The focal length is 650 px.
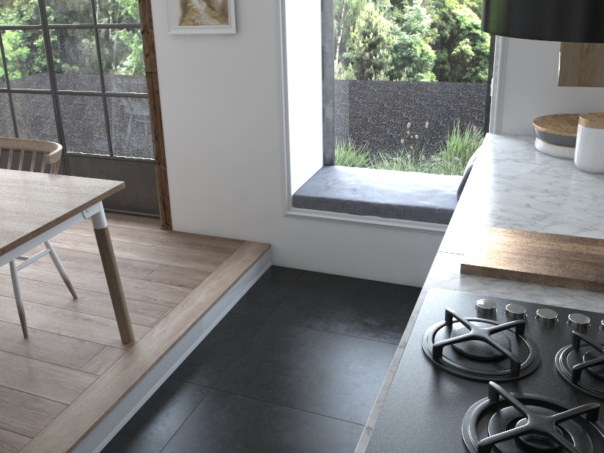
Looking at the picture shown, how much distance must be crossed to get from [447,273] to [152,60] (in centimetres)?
250

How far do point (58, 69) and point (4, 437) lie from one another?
261 cm

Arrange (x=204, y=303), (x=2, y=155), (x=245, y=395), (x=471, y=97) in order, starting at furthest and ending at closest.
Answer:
(x=2, y=155)
(x=471, y=97)
(x=204, y=303)
(x=245, y=395)

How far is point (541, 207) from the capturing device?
2.29 m

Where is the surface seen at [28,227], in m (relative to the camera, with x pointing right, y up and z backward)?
(-0.97, -0.01, -2.22)

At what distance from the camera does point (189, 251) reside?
12.5 ft

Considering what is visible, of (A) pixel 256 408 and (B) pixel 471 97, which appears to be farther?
(B) pixel 471 97

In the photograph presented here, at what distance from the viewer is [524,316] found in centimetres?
161

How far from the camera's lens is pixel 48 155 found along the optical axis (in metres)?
2.88

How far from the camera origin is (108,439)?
8.27ft

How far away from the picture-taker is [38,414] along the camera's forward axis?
96.7 inches

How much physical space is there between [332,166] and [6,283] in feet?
6.78

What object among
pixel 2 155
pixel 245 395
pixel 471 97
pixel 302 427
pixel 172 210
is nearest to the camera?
pixel 302 427

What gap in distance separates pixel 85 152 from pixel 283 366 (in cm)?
224

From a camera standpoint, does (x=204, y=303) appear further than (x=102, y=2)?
No

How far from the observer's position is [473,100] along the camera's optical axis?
148 inches

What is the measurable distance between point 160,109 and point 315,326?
5.24ft

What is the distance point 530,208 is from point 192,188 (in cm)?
220

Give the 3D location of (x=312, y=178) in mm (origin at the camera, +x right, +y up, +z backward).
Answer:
(63, 294, -3973)

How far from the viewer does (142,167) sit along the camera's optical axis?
13.7 feet

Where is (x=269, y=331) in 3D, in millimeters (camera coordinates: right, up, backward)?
(-162, -520, -3250)

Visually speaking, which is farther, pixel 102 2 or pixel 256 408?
pixel 102 2

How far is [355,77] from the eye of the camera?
3.94 metres
